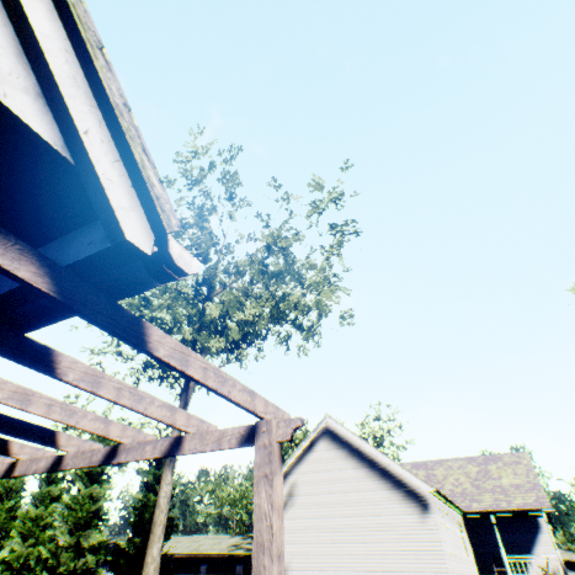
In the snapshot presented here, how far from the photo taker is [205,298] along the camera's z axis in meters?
23.7

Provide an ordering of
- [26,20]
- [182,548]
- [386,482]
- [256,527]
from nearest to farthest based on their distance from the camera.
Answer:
[26,20] → [256,527] → [386,482] → [182,548]

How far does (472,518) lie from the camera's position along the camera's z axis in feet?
105

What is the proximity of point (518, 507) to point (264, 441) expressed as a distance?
3273cm

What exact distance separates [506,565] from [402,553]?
10.7 meters

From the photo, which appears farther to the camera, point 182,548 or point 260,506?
point 182,548

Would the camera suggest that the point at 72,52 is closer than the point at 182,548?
Yes

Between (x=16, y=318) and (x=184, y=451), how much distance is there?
1900 mm

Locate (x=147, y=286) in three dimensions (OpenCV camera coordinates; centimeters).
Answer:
(-77, -2, 207)

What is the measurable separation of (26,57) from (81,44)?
0.26 meters

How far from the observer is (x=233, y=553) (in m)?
47.6

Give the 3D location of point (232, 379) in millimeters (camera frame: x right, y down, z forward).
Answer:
(-434, 664, 2984)

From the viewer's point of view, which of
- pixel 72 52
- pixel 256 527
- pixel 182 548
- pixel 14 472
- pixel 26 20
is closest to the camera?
pixel 26 20

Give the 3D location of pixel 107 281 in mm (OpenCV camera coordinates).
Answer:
(-983, -42, 2054)

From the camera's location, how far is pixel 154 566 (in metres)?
17.1

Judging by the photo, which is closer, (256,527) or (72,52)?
(72,52)

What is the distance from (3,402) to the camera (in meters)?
2.92

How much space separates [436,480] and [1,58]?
38.8m

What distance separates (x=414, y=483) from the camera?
23.4m

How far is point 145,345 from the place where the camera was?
224 cm

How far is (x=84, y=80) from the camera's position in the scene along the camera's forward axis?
173 cm

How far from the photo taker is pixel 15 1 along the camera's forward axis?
150cm

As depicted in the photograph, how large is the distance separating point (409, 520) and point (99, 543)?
26.5 metres
